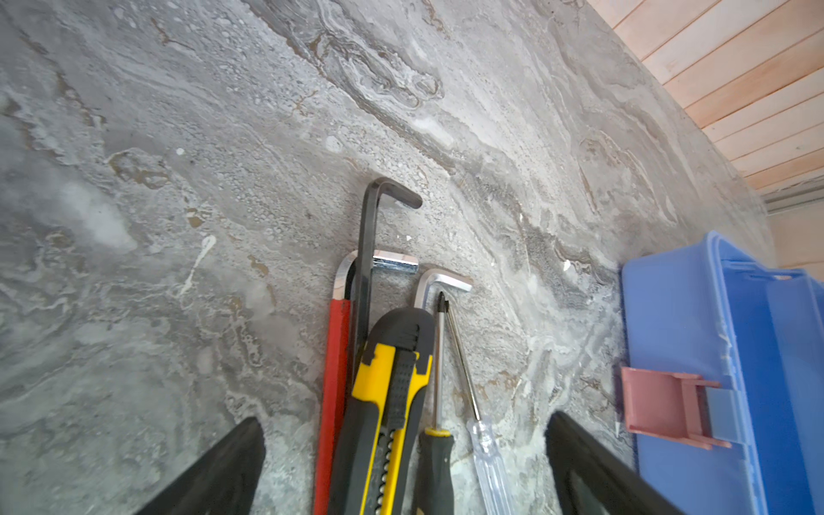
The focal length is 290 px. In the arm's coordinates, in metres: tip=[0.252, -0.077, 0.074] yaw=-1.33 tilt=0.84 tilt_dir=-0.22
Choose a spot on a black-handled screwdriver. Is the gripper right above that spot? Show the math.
Black-handled screwdriver: pixel (433, 498)
Where the gripper would land: (364, 411)
Error right in the picture ≈ 0.044 m
Error up in the picture ≈ -0.045 m
Picture right, in the arm's axes = (cos(yaw), sin(yaw)) = (cos(-1.33), sin(-1.33)) = (0.238, -0.971)
Picture up, in the arm's axes = (-sin(yaw), cos(yaw)) = (0.971, 0.238)
Move = error right * picture right + error up * picture up = 0.044 * (0.238, -0.971) + (-0.045) * (0.971, 0.238) = (-0.033, -0.053) m
Goal = tip + move = (0.252, -0.077) + (-0.033, -0.053) = (0.219, -0.130) m
Distance to move = sqrt((-0.033)^2 + (-0.053)^2) = 0.062 m
Lined up (within 0.02 m)? 0.062 >= 0.02, so no
